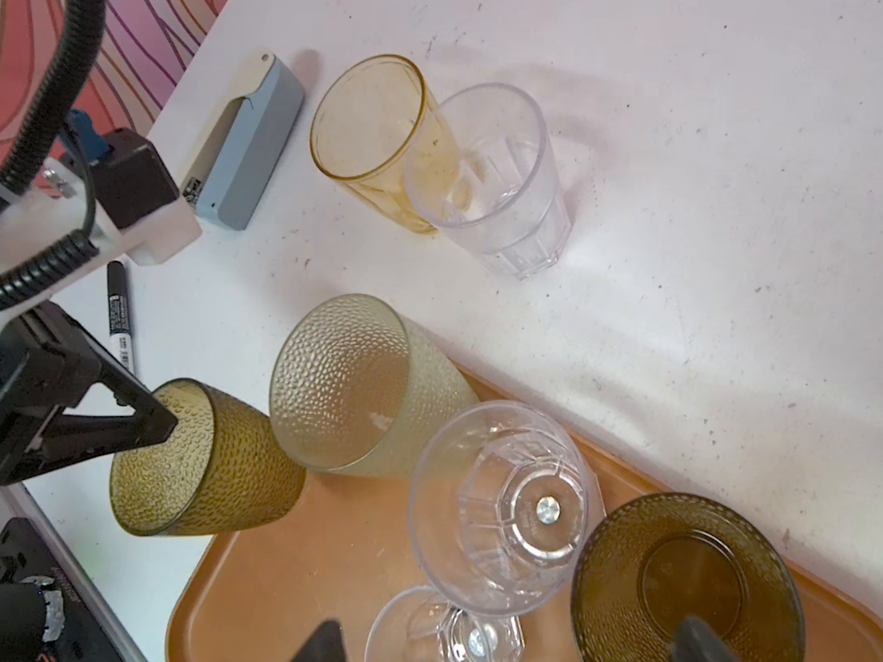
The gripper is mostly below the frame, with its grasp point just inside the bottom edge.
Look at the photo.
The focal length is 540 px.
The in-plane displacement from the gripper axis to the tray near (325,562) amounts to 11.1 centimeters left and 19.1 centimeters down.
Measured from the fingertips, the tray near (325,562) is 29.4 centimeters away.
